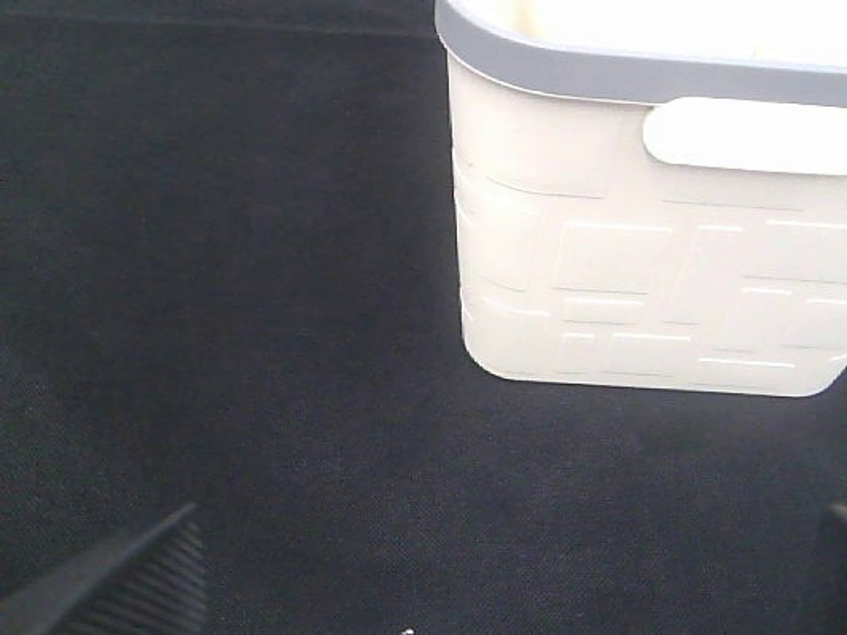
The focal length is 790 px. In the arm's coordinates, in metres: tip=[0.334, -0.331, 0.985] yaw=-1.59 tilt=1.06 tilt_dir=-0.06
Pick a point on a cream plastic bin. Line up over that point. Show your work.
Cream plastic bin: pixel (686, 255)
Where the gripper would land: below the image
Error right in the image ≈ 0.090 m
Error up in the image ≈ 0.199 m
Image right, in the arm's axes = (cos(yaw), sin(yaw)) = (cos(-1.59), sin(-1.59)) = (-0.019, -1.000)
Image up, in the arm's axes = (-sin(yaw), cos(yaw)) = (1.000, -0.019)
Move = error right * image right + error up * image up = 0.090 * (-0.019, -1.000) + 0.199 * (1.000, -0.019) = (0.197, -0.094) m
New position = tip + move = (0.334, -0.331) + (0.197, -0.094) = (0.531, -0.425) m
Length of the move = sqrt(0.197^2 + (-0.094)^2) = 0.218 m
Lined up before moving (within 0.02 m)? 0.218 >= 0.02, so no
